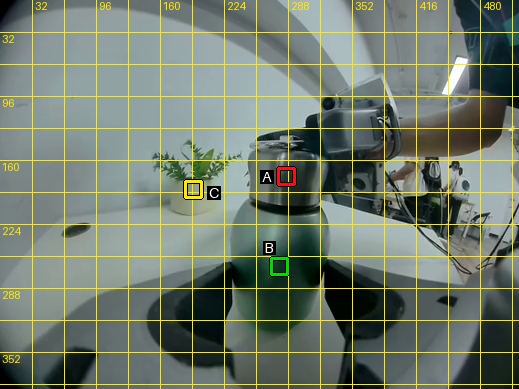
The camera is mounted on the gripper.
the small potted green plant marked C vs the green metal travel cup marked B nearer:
the green metal travel cup
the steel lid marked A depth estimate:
6.6 cm
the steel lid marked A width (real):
2.8 cm
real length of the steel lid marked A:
4.1 cm
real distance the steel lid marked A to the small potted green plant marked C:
29.1 cm
